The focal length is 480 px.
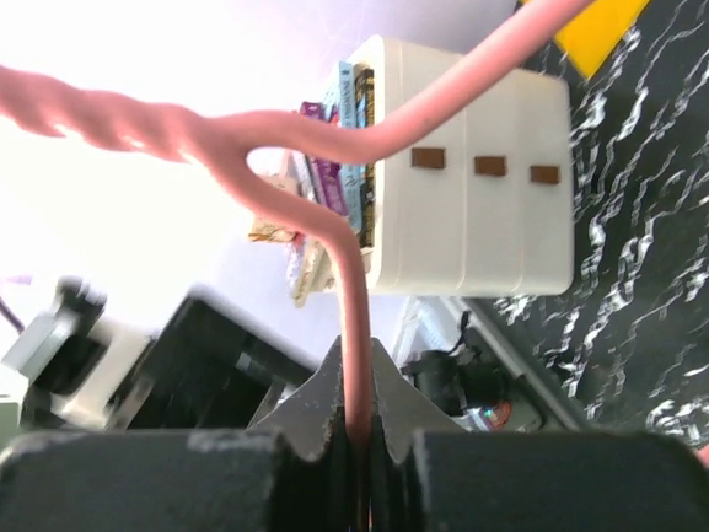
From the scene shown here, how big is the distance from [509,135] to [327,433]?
0.537 metres

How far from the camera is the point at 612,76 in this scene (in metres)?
0.529

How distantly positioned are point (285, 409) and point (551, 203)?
1.788 ft

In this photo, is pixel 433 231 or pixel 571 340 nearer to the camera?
pixel 433 231

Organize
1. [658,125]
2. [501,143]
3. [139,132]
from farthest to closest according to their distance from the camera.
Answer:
1. [501,143]
2. [658,125]
3. [139,132]

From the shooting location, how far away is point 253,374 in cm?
29.0

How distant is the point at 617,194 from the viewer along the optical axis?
0.513 m

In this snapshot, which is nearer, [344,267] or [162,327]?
[344,267]

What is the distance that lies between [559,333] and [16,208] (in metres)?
0.751

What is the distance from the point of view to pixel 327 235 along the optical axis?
8.9 centimetres

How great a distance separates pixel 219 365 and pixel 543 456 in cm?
27.5

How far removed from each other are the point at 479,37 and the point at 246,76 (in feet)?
1.166

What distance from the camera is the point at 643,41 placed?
0.494 metres

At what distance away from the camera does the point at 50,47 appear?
60.1 cm

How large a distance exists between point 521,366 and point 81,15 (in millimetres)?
711

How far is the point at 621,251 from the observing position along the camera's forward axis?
50.5cm

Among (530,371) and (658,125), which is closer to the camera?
(658,125)

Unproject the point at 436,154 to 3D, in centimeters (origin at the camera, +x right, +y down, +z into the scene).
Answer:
(8.7, -11.7, 50.9)

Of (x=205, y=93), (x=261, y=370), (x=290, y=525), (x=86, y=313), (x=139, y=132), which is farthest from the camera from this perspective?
(x=205, y=93)

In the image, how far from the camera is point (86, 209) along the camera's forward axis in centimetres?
70.8

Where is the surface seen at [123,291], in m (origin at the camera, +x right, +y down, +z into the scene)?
(-0.377, 0.042, 0.788)

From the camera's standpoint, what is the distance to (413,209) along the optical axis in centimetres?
49.9

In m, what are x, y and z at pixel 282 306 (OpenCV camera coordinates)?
(-0.133, 0.075, 0.888)
